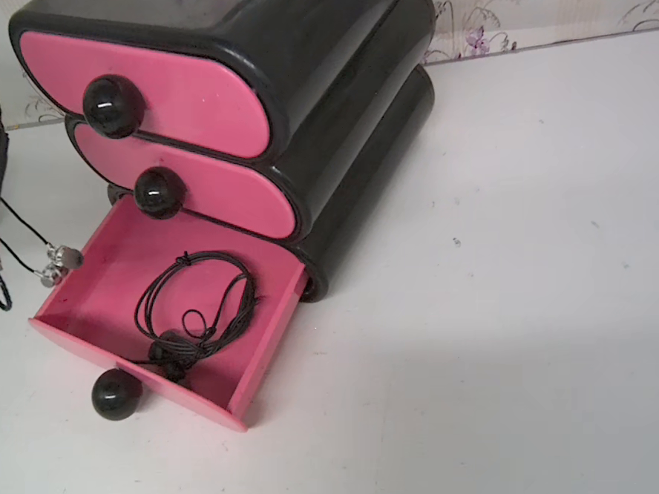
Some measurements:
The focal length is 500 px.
**how wide the round black knob at (116, 104) is? Give it in centimeters.**
2.9

**I'd like the distance from the camera to the round black knob at (116, 104). Give it in centimeters.**
25.6

